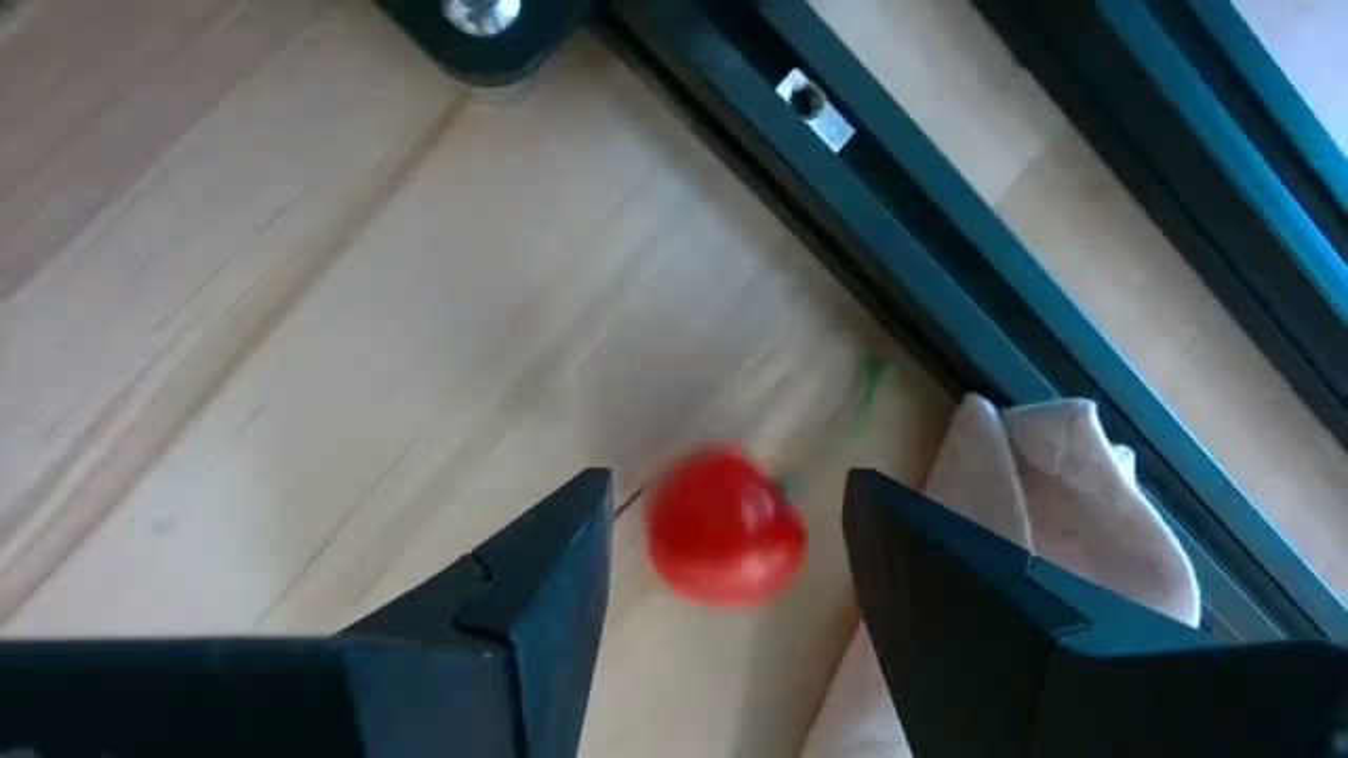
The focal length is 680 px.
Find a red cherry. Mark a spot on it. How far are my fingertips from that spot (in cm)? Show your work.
Where the fingertips would meet: pixel (742, 504), depth: about 11.0 cm
Red cherry: pixel (727, 537), depth: about 11.3 cm
Forward = object depth - fingertip depth = 11.3 - 11.0 = 0.3 cm
Right of the fingertips: about -0.2 cm
Down from the fingertips: about 0.6 cm
Total distance = sqrt(forward^2 + right^2 + down^2) = sqrt(0.3^2 + (-0.2)^2 + 0.6^2) = 0.7 cm
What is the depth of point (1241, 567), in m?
0.129
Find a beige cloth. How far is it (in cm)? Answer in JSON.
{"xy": [1033, 472], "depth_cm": 10.9}
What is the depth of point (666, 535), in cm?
11.6
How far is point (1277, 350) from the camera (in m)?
0.143
